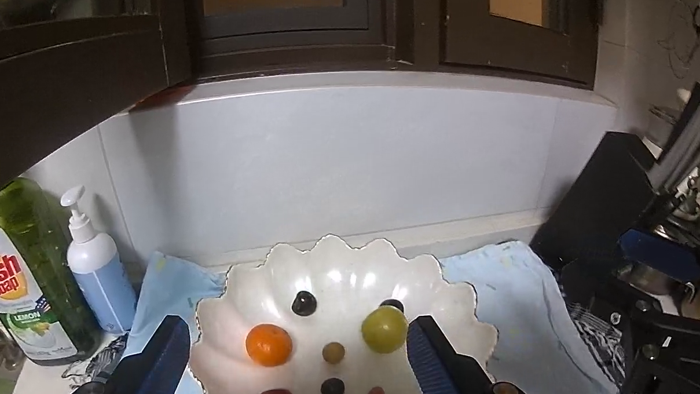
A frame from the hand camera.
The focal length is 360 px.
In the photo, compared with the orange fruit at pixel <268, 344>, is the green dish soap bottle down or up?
up
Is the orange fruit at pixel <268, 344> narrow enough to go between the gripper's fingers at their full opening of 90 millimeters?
yes
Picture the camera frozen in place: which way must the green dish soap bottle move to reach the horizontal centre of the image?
right
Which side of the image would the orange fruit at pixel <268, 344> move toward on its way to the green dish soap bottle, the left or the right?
left
